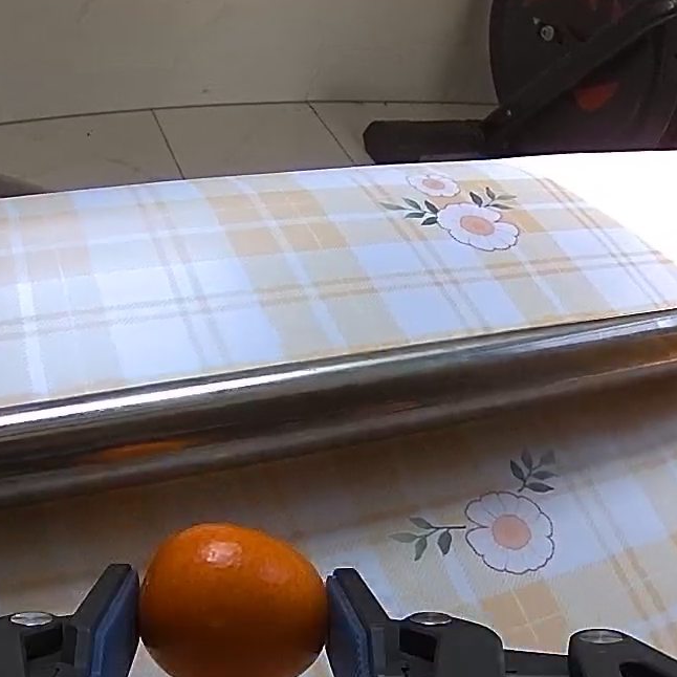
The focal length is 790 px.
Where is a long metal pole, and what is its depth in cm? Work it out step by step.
Location: (105, 439)
Endpoints: (196, 378), (211, 469)
Apparent size = sqrt((211 - 196)**2 + (469 - 378)**2) = 92 px
Physical size ~ 2.6 cm
Depth = focal length * physical size / apparent size = 790 * 2.6 / 92 = 22.3 cm
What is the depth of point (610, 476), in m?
0.250
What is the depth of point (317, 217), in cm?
33.5
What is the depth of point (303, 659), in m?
0.136
